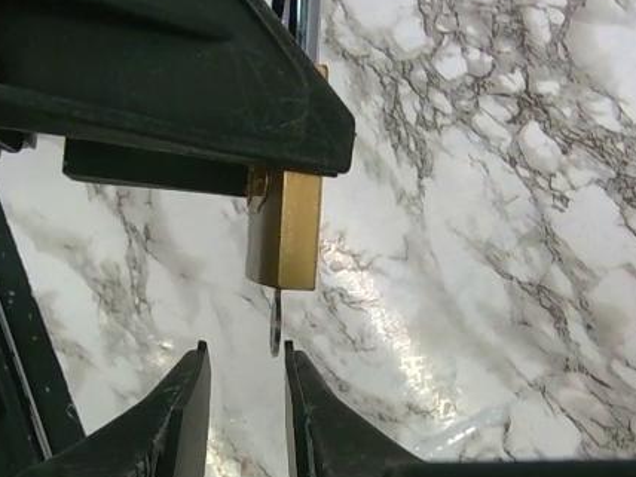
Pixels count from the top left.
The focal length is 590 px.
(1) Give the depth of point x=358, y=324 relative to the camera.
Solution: 15.0 in
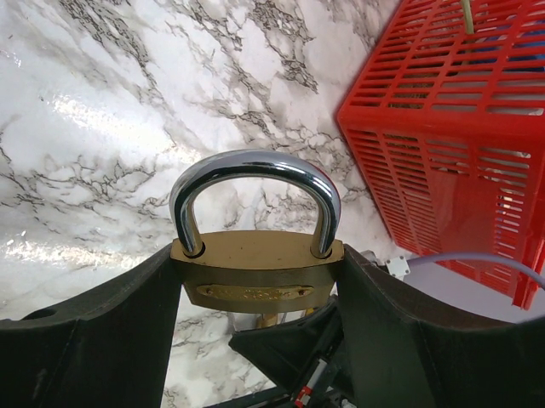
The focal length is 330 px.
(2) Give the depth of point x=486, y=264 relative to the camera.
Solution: 19.3 in
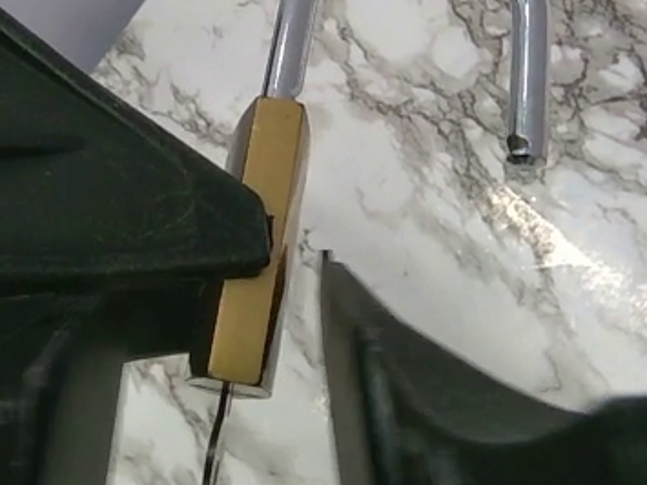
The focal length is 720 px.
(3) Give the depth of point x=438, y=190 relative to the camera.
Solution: 15.2 in
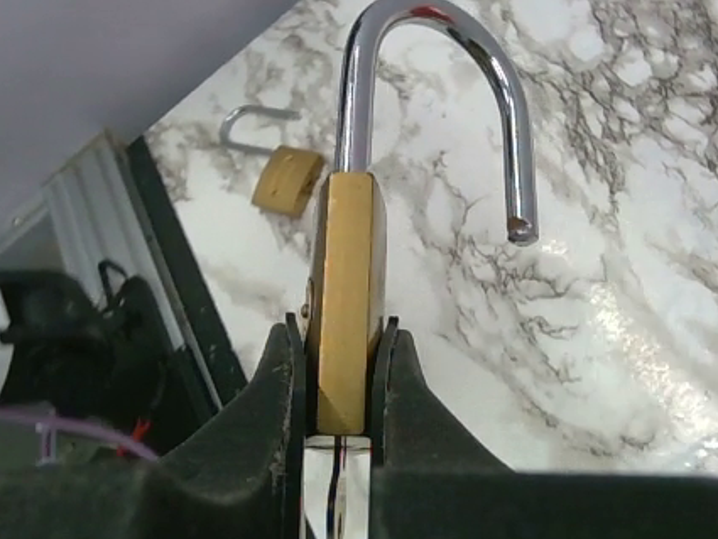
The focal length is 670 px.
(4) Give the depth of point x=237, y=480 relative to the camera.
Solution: 2.9 in
